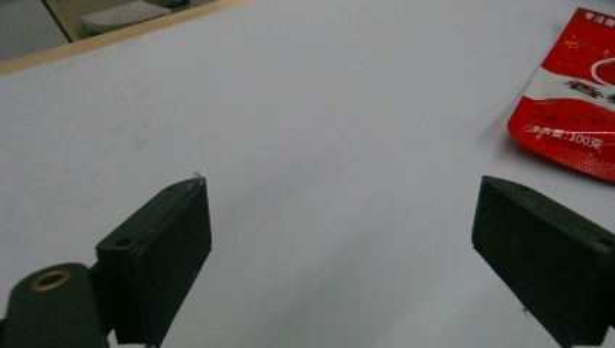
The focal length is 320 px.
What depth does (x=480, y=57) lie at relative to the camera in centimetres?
28.9

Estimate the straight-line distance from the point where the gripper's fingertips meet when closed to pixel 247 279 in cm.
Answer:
8.0

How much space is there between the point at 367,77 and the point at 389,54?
4.5 centimetres

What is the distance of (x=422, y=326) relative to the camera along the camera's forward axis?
14.4cm

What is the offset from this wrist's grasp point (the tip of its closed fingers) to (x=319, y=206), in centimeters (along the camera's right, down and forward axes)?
(-0.2, 1.2, 7.7)

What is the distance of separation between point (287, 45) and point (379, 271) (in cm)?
24.7

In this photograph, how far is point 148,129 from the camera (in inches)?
9.64

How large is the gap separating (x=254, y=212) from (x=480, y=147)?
0.16 m

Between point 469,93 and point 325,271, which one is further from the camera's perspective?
point 469,93

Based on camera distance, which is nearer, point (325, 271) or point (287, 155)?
point (325, 271)

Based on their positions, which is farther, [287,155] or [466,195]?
[287,155]

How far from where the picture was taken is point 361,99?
25.7 centimetres

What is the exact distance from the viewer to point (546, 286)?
0.07 meters

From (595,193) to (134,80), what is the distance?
0.36 metres

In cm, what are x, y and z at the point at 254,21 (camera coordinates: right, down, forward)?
(-6.2, -17.6, 36.1)

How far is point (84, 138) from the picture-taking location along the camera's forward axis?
0.792 feet

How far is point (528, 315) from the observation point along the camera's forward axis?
145mm

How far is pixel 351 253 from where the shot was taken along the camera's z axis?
170 millimetres

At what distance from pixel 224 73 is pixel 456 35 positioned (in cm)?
23.5

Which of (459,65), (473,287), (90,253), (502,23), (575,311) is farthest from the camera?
(502,23)

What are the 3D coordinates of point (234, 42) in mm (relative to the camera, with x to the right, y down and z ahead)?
(-77, -138, 330)

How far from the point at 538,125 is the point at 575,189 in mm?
45

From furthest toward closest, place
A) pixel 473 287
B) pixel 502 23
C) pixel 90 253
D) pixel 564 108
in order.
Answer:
1. pixel 502 23
2. pixel 564 108
3. pixel 90 253
4. pixel 473 287

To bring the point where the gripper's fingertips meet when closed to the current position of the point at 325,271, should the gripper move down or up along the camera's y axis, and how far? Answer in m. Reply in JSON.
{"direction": "down", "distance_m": 0.044}

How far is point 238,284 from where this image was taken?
162mm

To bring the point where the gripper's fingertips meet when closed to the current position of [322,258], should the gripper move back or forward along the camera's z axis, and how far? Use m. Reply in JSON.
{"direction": "forward", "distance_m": 0.055}

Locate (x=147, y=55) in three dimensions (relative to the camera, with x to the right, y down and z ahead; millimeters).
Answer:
(-164, -121, 320)
